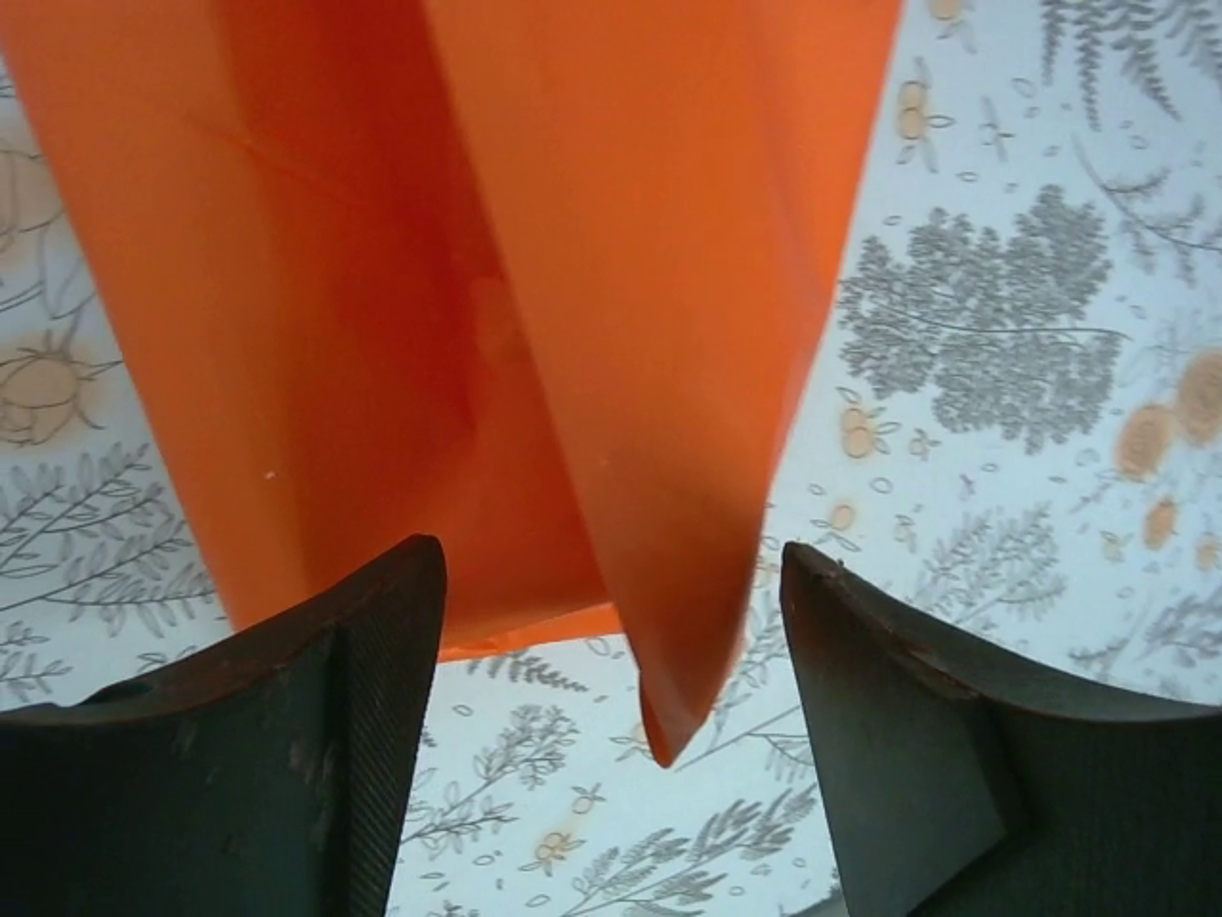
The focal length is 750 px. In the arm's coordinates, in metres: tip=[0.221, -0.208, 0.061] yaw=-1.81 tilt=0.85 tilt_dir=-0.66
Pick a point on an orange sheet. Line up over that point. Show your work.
Orange sheet: at (468, 272)
Spot straight below the gripper: (540, 517)
Gap right in the image ≈ -0.016 m
Gap up in the image ≈ 0.059 m
Image right, in the arm's axes = (cos(yaw), sin(yaw)) = (cos(-1.81), sin(-1.81)) = (-0.237, -0.972)
Image up, in the arm's axes = (-sin(yaw), cos(yaw)) = (0.972, -0.237)
Move = gap right × image right + gap up × image up = -0.016 × (-0.237, -0.972) + 0.059 × (0.972, -0.237) = (0.061, 0.002) m
Goal = tip + move = (0.221, -0.208) + (0.061, 0.002) = (0.282, -0.206) m
Distance to move = √(0.061² + 0.002²) = 0.061 m
Lined up already (within 0.02 m)? 0.061 ≥ 0.02, so no
